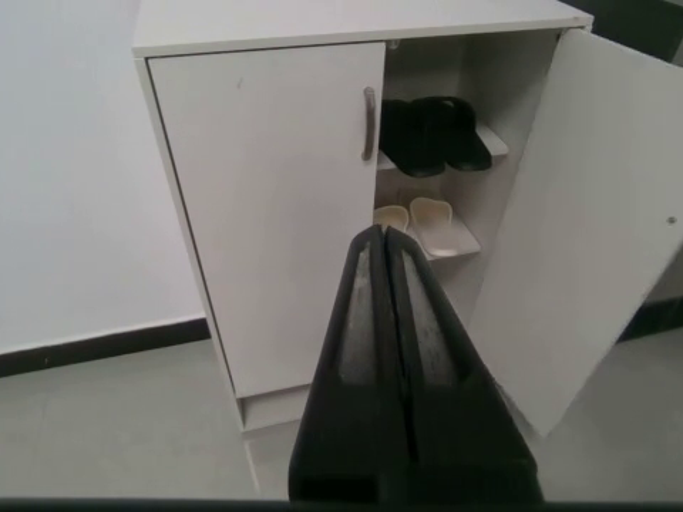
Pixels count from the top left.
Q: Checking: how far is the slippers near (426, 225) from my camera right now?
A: 94.1 cm
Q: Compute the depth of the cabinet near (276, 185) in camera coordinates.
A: 60.2 cm
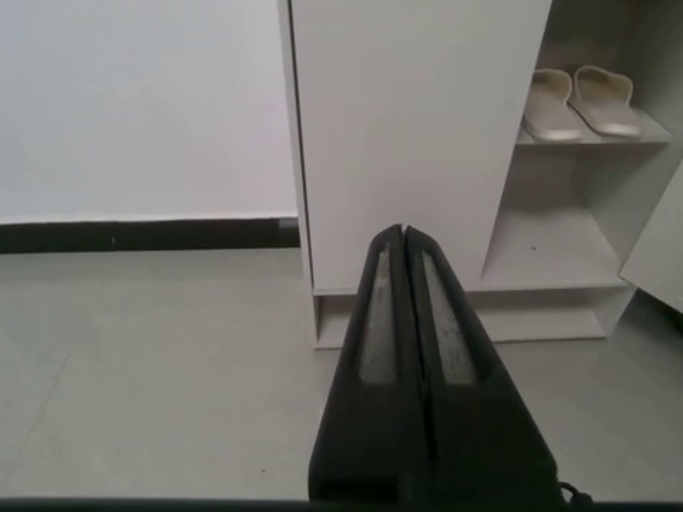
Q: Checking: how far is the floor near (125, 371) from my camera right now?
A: 80.5 cm
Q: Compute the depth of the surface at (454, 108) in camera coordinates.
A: 52.3 cm
